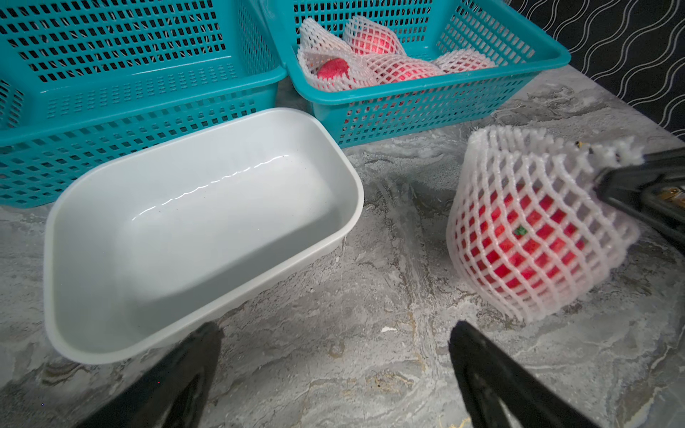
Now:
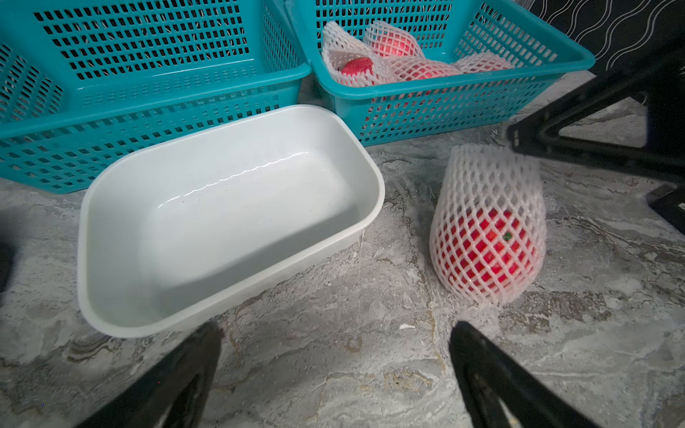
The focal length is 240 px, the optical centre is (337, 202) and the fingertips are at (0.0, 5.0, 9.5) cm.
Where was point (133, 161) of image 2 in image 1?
[103, 173]
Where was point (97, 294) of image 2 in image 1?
[65, 316]
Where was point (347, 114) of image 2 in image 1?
[325, 118]
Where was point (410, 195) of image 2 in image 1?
[392, 196]
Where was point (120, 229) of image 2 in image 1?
[91, 245]
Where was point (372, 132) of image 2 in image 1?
[353, 133]
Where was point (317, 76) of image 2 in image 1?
[293, 80]
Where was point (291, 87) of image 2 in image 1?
[267, 90]
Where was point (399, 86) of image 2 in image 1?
[376, 90]
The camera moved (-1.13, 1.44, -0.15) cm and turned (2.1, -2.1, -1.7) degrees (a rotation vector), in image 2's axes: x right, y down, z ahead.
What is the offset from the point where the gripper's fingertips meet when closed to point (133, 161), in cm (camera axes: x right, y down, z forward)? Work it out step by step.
Match in image 1: (103, 173)
Lens distortion: small
Without the rotation = (103, 173) rotated by (-2.1, 2.1, 1.7) degrees = (121, 176)
Shift in y = 176 - 161 = 15 px
Pixels from centre = 176 - 202 = -26 px
Depth = (focal length * move down - pixels from centre * move ahead) / shift = (240 * 1.44 - (-26) * (-0.15)) / 15 = (345.6 - 3.9) / 15 = 341.7 / 15 = 22.8 cm
Right of the camera: about -19.4 cm
Down from the camera: about -3.7 cm
From the fingertips = (right, down, depth) - fingertips = (-19.4, -3.7, 22.8) - (0.0, 5.0, 9.5) = (-19.4, -8.7, 13.3) cm
Between the fingers? no
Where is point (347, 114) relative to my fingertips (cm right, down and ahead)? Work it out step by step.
Match in image 1: (325, 118)
Lens distortion: small, but non-square pixels can throw off triangulation
Estimated depth: about 26.3 cm
Right of the camera: about 1.1 cm
Down from the camera: about -9.0 cm
From the fingertips = (right, down, depth) - fingertips = (1.1, -9.0, 26.3) - (0.0, 5.0, 9.5) = (1.1, -14.0, 16.8) cm
Between the fingers? no
